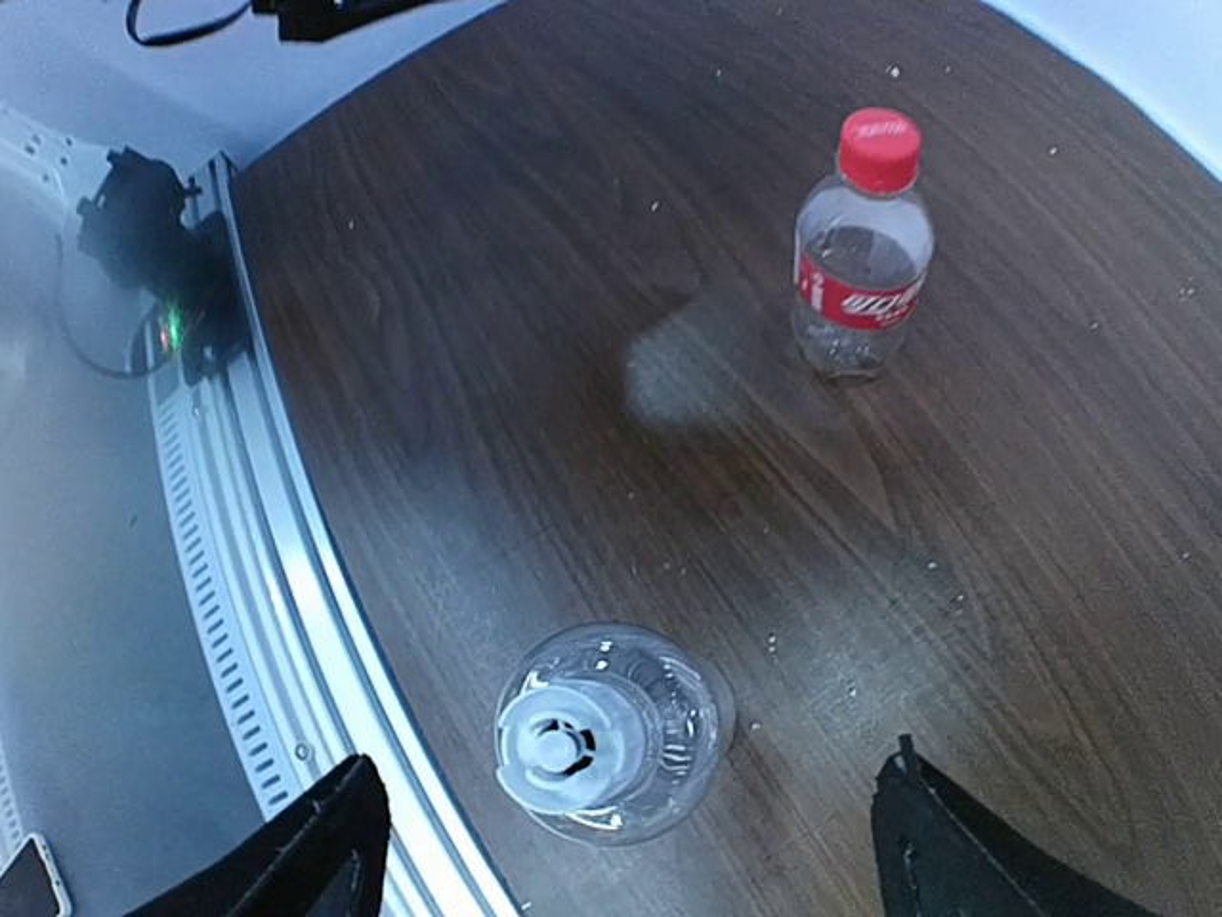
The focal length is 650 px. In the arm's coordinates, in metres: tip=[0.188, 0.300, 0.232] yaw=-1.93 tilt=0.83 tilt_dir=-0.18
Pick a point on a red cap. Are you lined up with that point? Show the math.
Red cap: at (881, 138)
Spot straight below the gripper: (685, 765)
Offset right in the picture ≈ 0.084 m
Offset up in the picture ≈ 0.196 m
Picture right, in the arm's axes = (cos(yaw), sin(yaw)) = (cos(-1.93), sin(-1.93)) = (-0.352, -0.936)
Picture up, in the arm's axes = (-sin(yaw), cos(yaw)) = (0.936, -0.352)
Move = offset right × picture right + offset up × picture up = 0.084 × (-0.352, -0.936) + 0.196 × (0.936, -0.352) = (0.154, -0.148) m
Target = tip + move = (0.188, 0.300) + (0.154, -0.148) = (0.342, 0.152) m
Distance to move = √(0.154² + (-0.148)²) = 0.214 m
Lined up (within 0.02 m)? 0.214 ≥ 0.02, so no
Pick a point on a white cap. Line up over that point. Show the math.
White cap: at (569, 734)
Spot straight below the gripper: (685, 765)
Offset right in the picture ≈ -0.021 m
Offset up in the picture ≈ 0.010 m
Picture right, in the arm's axes = (cos(yaw), sin(yaw)) = (cos(-1.93), sin(-1.93)) = (-0.352, -0.936)
Picture up, in the arm's axes = (-sin(yaw), cos(yaw)) = (0.936, -0.352)
Move = offset right × picture right + offset up × picture up = -0.021 × (-0.352, -0.936) + 0.010 × (0.936, -0.352) = (0.017, 0.016) m
Target = tip + move = (0.188, 0.300) + (0.017, 0.016) = (0.205, 0.316) m
Distance to move = √(0.017² + 0.016²) = 0.023 m
Lined up before the move (within 0.02 m)? 0.023 ≥ 0.02, so no
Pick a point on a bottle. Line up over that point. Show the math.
Bottle: at (863, 237)
Spot straight below the gripper: (685, 765)
Offset right in the picture ≈ 0.079 m
Offset up in the picture ≈ 0.183 m
Picture right, in the arm's axes = (cos(yaw), sin(yaw)) = (cos(-1.93), sin(-1.93)) = (-0.352, -0.936)
Picture up, in the arm's axes = (-sin(yaw), cos(yaw)) = (0.936, -0.352)
Move = offset right × picture right + offset up × picture up = 0.079 × (-0.352, -0.936) + 0.183 × (0.936, -0.352) = (0.143, -0.138) m
Target = tip + move = (0.188, 0.300) + (0.143, -0.138) = (0.331, 0.162) m
Distance to move = √(0.143² + (-0.138)²) = 0.199 m
Lined up before the move (within 0.02 m)? 0.199 ≥ 0.02, so no
